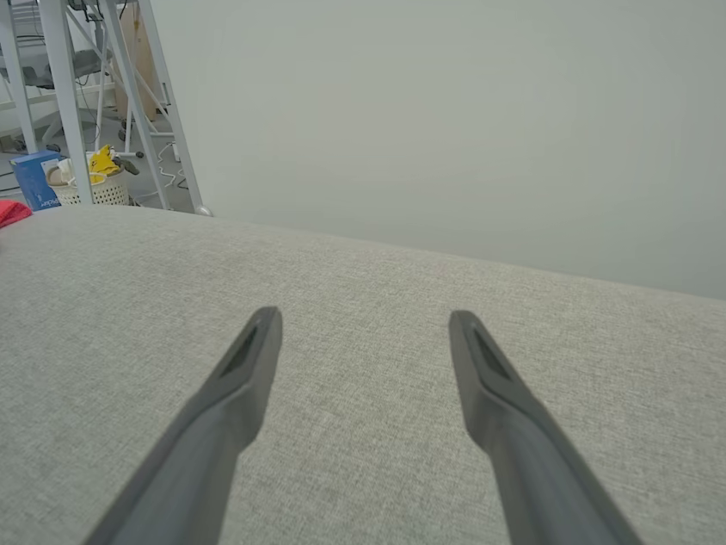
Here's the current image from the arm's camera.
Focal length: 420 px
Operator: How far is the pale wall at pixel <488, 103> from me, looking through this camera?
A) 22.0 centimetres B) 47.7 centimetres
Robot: B)
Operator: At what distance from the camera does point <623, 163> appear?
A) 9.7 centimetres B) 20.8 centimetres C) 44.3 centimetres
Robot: C)
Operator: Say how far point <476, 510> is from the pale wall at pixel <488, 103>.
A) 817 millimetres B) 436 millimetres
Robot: B)
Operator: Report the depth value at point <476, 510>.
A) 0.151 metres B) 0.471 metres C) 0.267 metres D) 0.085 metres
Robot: A)
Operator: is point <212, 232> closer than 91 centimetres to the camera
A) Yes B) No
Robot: A)
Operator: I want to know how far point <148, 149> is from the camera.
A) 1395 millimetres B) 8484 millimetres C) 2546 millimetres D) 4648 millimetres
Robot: A)
